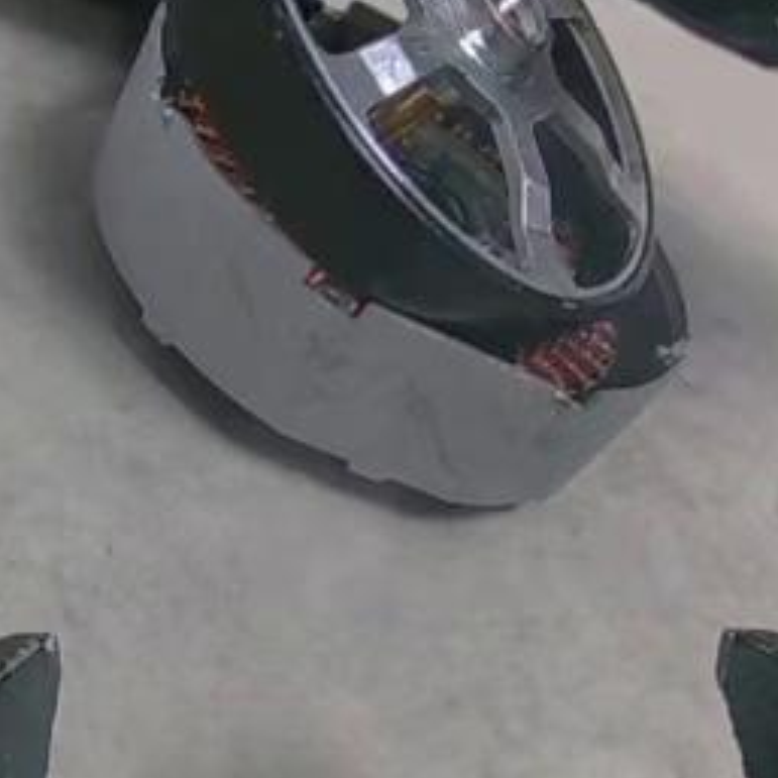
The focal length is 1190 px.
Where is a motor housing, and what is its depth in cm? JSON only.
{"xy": [319, 379], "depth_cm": 13.1}
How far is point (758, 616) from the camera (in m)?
0.168
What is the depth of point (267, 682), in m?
0.118
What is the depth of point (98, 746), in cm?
10.5
